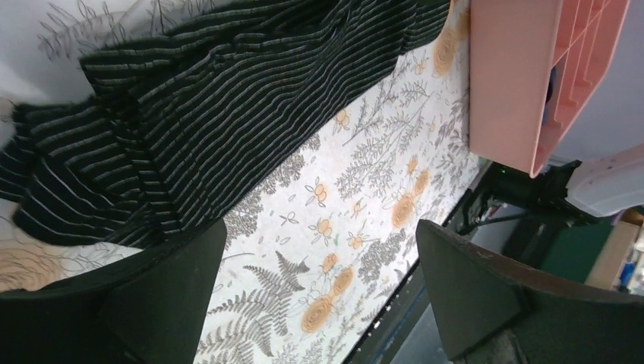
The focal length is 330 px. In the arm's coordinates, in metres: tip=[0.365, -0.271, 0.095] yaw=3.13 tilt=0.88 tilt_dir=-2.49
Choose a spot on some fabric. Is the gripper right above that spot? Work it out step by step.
Fabric: pixel (220, 91)
Where the gripper would land: (245, 188)
Offset right in the picture ≈ -0.012 m
Offset up in the picture ≈ 0.056 m
Picture right, in the arm's axes = (cos(yaw), sin(yaw)) = (cos(3.13), sin(3.13)) = (-1.000, 0.012)
Picture up, in the arm's axes = (-sin(yaw), cos(yaw)) = (-0.012, -1.000)
Move = offset right × picture right + offset up × picture up = -0.012 × (-1.000, 0.012) + 0.056 × (-0.012, -1.000) = (0.011, -0.056) m
Target = tip + move = (0.365, -0.271) + (0.011, -0.056) = (0.376, -0.327) m
Distance to move = √(0.011² + (-0.056)²) = 0.057 m
Lined up (within 0.02 m)? 0.057 ≥ 0.02, so no
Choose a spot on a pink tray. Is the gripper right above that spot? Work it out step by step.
Pink tray: pixel (533, 36)
Where the gripper would land: (245, 188)
Offset right in the picture ≈ 0.280 m
Offset up in the picture ≈ 0.090 m
Picture right, in the arm's axes = (cos(yaw), sin(yaw)) = (cos(3.13), sin(3.13)) = (-1.000, 0.012)
Picture up, in the arm's axes = (-sin(yaw), cos(yaw)) = (-0.012, -1.000)
Move = offset right × picture right + offset up × picture up = 0.280 × (-1.000, 0.012) + 0.090 × (-0.012, -1.000) = (-0.281, -0.087) m
Target = tip + move = (0.365, -0.271) + (-0.281, -0.087) = (0.084, -0.358) m
Distance to move = √((-0.281)² + (-0.087)²) = 0.294 m
Lined up (within 0.02 m)? 0.294 ≥ 0.02, so no
